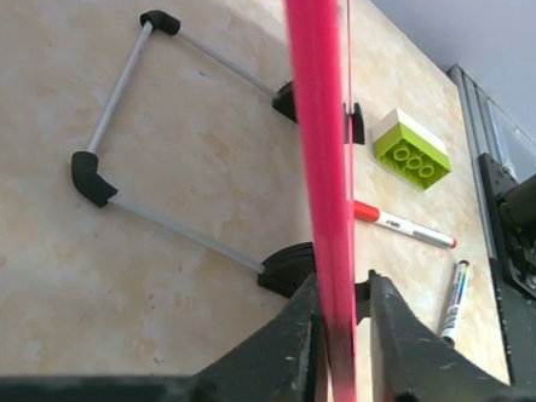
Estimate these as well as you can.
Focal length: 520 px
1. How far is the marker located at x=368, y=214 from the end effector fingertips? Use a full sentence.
The straight-line distance between the gripper tips and the marker located at x=368, y=214 is 0.219 meters.
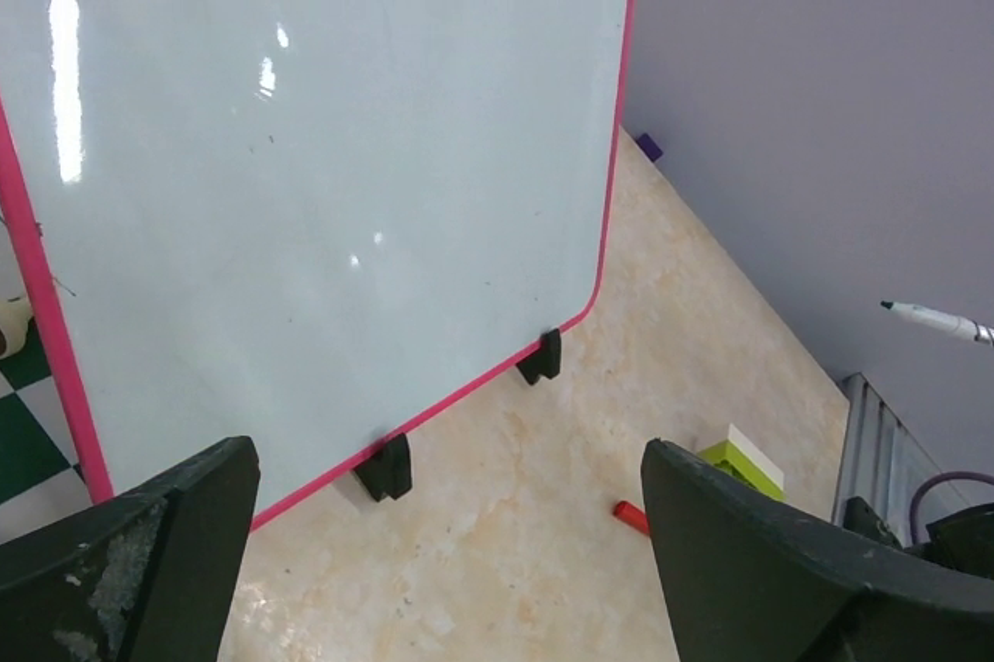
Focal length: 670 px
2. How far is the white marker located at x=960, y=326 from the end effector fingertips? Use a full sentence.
The straight-line distance between the gripper tips and the white marker located at x=960, y=326 is 0.291 meters.
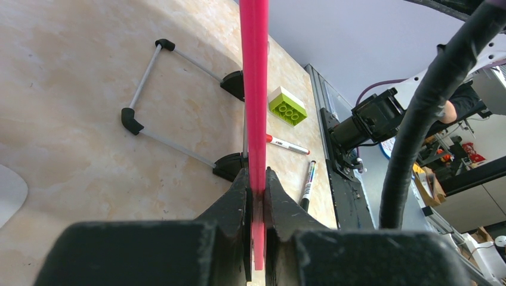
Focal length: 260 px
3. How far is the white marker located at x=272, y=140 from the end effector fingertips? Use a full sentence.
The straight-line distance between the gripper tips and the white marker located at x=272, y=140 is 0.234 meters.
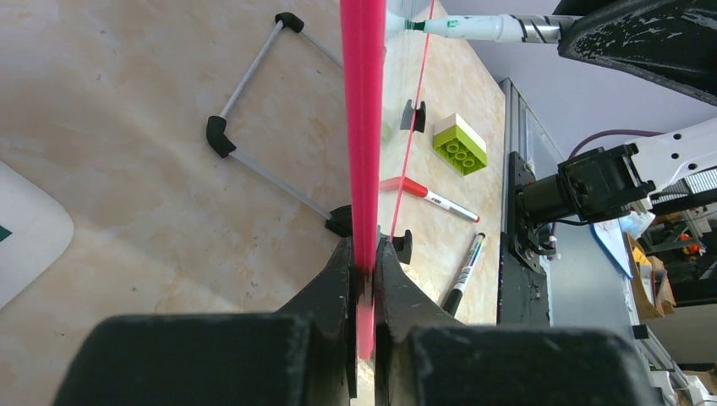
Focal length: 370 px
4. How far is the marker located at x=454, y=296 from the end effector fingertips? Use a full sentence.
The straight-line distance between the gripper tips and the marker located at x=454, y=296 is 0.215 meters.
